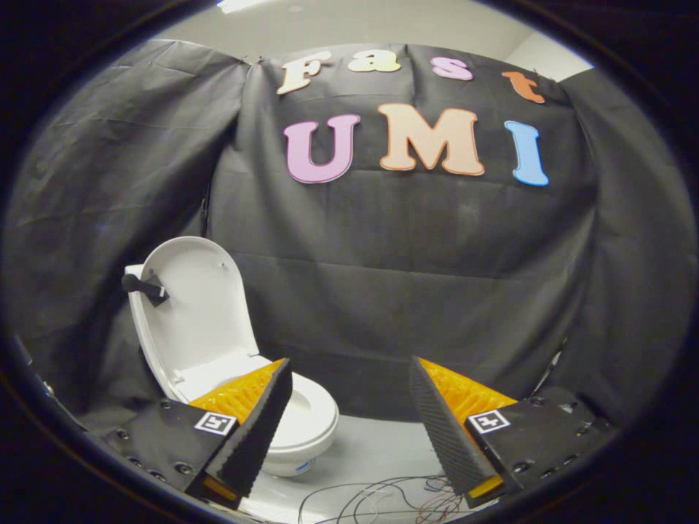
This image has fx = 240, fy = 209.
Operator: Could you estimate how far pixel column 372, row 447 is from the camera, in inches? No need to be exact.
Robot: 23 inches.
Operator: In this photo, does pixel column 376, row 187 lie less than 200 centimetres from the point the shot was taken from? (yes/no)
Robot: Yes.
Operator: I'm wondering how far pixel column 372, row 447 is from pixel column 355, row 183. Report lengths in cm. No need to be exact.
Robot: 107 centimetres.
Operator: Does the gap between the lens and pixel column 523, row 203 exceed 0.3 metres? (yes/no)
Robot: Yes.
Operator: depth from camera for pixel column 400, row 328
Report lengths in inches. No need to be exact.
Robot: 30 inches.
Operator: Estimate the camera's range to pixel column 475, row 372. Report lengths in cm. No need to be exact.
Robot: 70 centimetres.
